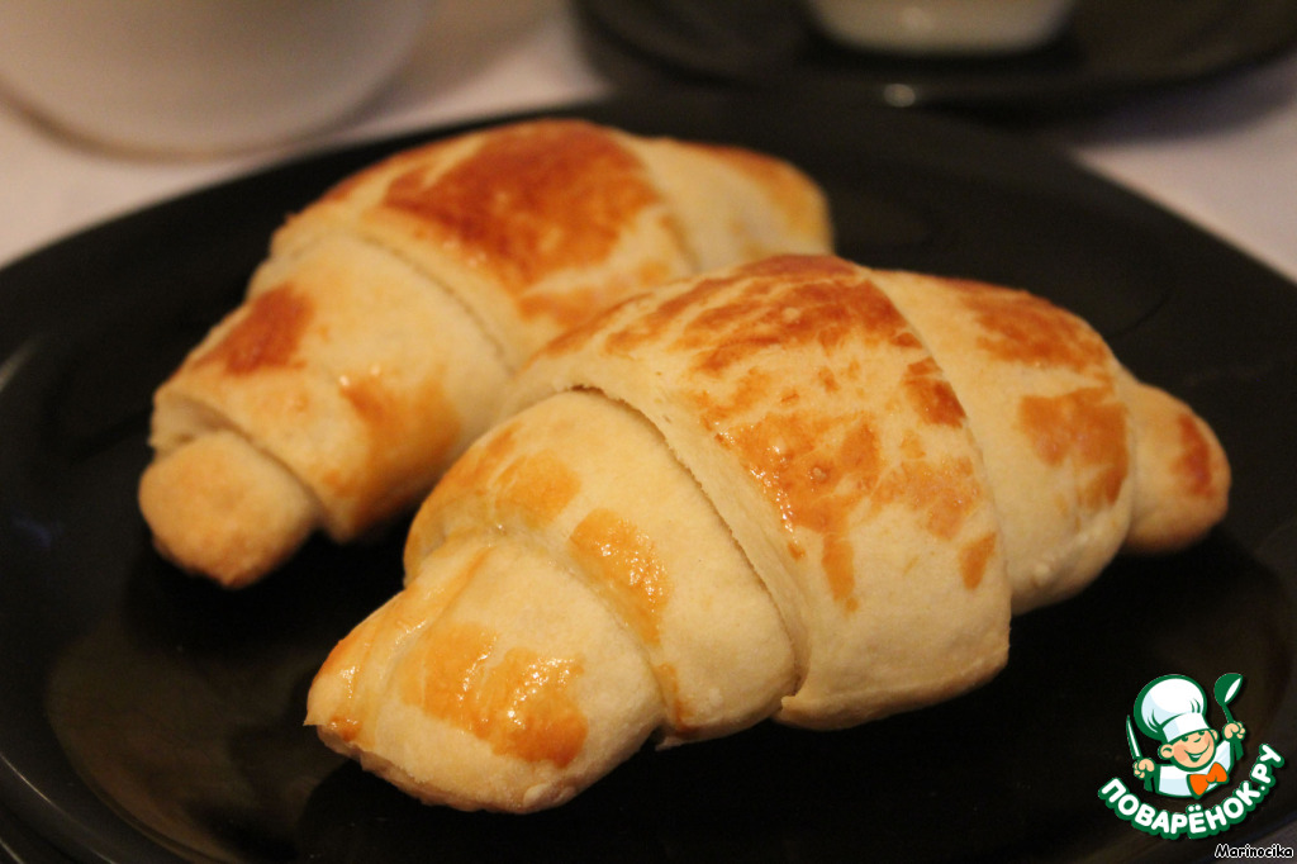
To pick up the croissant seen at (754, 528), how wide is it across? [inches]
2.3 inches
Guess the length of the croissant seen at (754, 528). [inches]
4.4 inches
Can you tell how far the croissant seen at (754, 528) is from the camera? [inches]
8.2 inches
